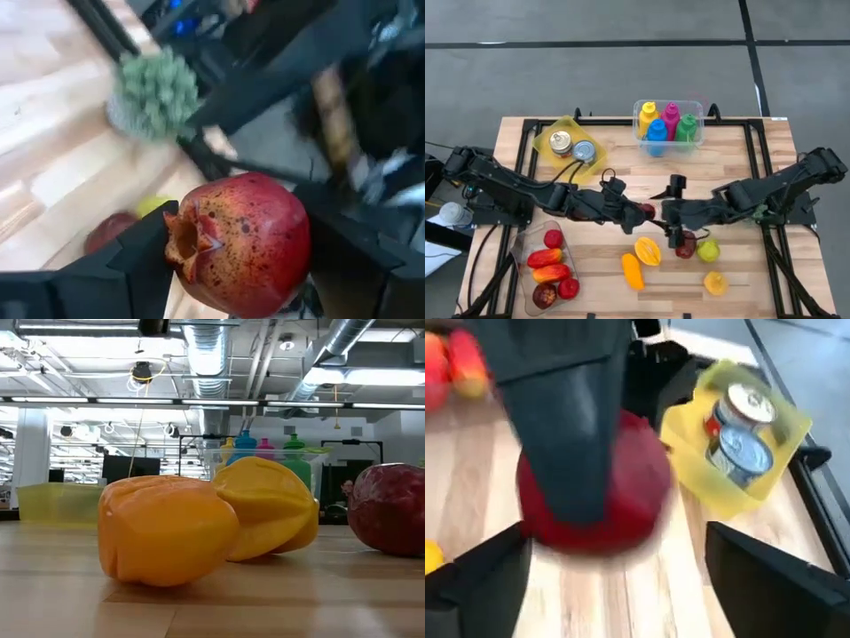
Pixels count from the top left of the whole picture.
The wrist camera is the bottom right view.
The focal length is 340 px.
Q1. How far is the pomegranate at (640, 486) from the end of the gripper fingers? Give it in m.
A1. My estimate: 0.028 meters.

